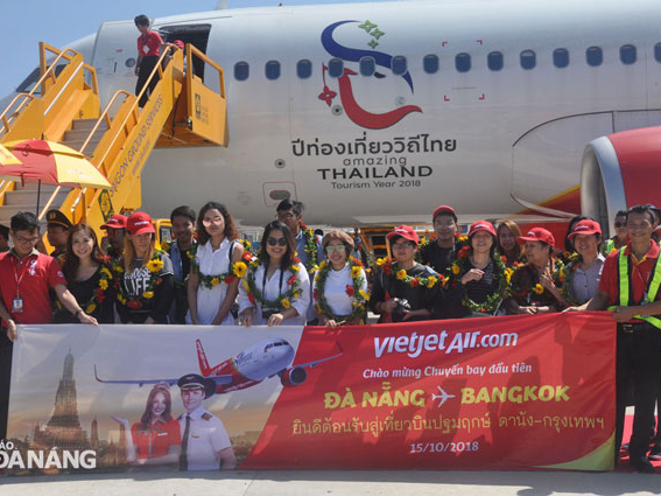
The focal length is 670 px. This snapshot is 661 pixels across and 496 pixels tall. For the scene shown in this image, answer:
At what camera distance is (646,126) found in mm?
10156

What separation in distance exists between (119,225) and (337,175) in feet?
17.3

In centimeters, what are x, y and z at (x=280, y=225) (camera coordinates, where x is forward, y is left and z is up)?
(511, 38, 17)

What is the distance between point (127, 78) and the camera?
10656mm

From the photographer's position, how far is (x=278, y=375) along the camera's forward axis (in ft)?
15.7

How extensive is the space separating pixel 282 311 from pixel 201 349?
658mm

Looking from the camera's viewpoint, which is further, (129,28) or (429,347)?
(129,28)

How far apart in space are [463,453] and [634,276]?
169cm

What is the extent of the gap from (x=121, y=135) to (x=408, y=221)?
4882mm

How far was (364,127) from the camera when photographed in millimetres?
10391

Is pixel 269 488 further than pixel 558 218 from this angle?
No

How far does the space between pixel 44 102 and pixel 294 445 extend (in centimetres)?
688

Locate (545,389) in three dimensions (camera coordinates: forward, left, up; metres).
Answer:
(4.66, -1.49, -0.98)

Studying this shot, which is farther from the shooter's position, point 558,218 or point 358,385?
point 558,218

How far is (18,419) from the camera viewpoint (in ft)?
15.6

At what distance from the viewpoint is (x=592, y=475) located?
4433mm

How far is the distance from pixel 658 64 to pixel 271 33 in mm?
5992

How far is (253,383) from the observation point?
478 centimetres

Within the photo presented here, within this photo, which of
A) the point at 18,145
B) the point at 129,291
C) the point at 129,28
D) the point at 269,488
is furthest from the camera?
the point at 129,28

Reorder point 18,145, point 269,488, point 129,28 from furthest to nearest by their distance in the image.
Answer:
point 129,28, point 18,145, point 269,488

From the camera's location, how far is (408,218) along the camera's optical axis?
11253 mm

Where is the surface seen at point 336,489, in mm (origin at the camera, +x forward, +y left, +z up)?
(4246, -37, -1524)

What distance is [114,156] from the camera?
8790mm
